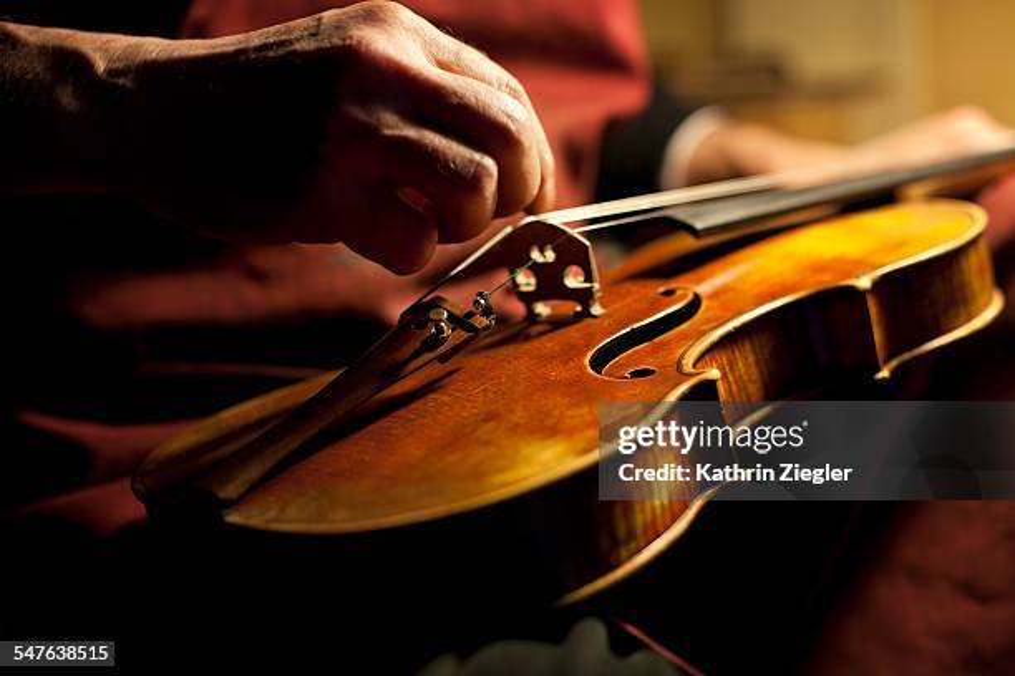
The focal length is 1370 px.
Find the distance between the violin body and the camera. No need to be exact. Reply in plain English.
Somewhere near 41 centimetres.

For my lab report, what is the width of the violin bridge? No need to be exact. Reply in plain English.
About 4 centimetres across.

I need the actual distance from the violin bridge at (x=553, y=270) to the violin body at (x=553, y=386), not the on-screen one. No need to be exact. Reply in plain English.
Roughly 7 centimetres in a straight line.

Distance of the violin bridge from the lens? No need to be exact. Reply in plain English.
About 47 centimetres from the camera.

